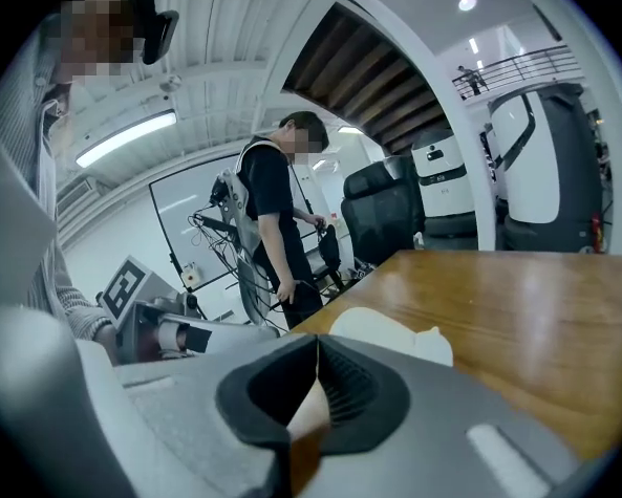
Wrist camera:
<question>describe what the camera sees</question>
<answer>A fisheye view past a gripper shows a wooden table, a person in dark clothes wearing a cabled backpack rig, another person close by on the left, and white-and-black machines in a bright indoor space.</answer>
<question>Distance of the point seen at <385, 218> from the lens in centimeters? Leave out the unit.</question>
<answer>91.0</answer>
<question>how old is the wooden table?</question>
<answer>Can't tell from the photo.</answer>
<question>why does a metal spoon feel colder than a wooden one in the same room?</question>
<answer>Metal conducts heat away from your hand faster than wood does.</answer>
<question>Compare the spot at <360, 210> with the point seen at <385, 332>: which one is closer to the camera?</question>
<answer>point seen at <385, 332></answer>
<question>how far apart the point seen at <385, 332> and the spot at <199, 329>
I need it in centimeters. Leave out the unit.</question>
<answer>20.1</answer>
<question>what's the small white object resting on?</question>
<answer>The wooden table.</answer>
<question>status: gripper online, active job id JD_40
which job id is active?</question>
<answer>JD_40</answer>
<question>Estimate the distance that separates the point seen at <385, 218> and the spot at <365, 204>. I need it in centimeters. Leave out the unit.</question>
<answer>16.5</answer>
